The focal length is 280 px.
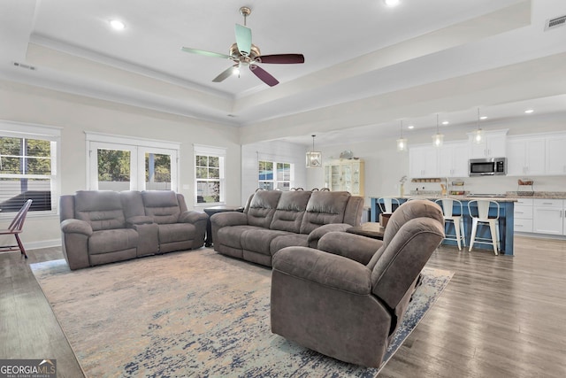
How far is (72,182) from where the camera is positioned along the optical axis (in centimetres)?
520

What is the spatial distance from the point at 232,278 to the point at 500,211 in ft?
15.2

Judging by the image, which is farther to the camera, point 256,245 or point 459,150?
point 459,150

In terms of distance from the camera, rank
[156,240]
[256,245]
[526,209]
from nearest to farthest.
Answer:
[256,245], [156,240], [526,209]

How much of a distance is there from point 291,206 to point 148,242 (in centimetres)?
230

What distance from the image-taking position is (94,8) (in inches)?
128

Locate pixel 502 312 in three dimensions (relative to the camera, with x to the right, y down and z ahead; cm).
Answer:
(195, 109, 250)

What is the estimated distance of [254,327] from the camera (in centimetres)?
221

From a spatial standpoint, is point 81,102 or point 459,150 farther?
point 459,150

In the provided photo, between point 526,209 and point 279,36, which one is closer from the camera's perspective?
point 279,36

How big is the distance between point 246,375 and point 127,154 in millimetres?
5536

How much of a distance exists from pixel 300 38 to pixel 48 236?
5410 millimetres

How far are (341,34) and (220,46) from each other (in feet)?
5.70

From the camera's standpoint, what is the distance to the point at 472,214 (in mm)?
5129

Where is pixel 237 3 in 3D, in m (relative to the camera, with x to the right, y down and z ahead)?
(-0.50, -2.05, 3.11)

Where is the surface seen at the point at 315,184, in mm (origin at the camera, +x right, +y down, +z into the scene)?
(1216, -167, 10602)

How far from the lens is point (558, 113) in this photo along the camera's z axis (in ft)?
20.1

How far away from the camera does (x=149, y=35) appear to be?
12.5 ft

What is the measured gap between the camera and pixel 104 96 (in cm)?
543

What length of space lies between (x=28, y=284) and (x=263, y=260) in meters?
2.67

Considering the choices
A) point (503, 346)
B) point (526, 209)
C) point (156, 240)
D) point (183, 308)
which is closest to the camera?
point (503, 346)

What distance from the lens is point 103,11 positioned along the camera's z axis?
10.8ft

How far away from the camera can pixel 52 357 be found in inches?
72.7
